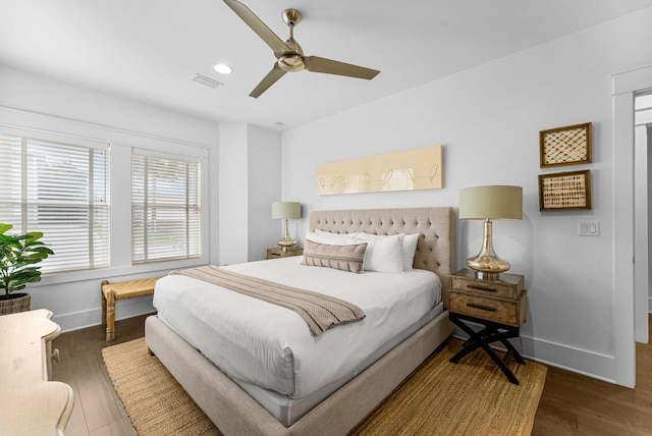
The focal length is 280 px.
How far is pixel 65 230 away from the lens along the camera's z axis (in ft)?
10.4

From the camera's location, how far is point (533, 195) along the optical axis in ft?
8.16

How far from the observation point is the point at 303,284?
88.0 inches

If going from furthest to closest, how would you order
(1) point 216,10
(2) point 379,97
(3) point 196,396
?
(2) point 379,97
(1) point 216,10
(3) point 196,396

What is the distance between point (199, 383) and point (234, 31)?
8.34 ft

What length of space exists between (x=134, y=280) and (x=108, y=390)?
1737 millimetres

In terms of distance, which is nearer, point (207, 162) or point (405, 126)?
point (405, 126)

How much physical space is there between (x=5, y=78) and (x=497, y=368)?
17.3 feet

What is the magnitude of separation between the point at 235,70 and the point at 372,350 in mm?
2830

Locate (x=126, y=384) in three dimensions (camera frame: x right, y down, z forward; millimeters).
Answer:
(-1489, 1246, 2111)

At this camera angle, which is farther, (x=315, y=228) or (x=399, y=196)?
(x=315, y=228)

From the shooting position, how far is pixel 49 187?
3070 mm

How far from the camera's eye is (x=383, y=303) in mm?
1938

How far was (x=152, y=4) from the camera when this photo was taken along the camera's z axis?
1973 mm

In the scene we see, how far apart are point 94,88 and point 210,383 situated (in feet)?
11.7

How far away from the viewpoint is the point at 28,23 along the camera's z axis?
2.16 meters

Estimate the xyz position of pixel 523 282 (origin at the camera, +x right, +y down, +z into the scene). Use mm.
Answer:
(1690, 554, 2420)

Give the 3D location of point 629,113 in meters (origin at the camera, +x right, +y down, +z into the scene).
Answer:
(2.25, -0.77, 2.09)

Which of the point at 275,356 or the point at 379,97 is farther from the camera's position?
the point at 379,97

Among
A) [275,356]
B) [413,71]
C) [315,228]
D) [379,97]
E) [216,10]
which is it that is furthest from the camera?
[315,228]

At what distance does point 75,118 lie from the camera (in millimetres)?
3199

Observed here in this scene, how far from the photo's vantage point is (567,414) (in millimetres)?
1814

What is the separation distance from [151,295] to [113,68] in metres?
2.69
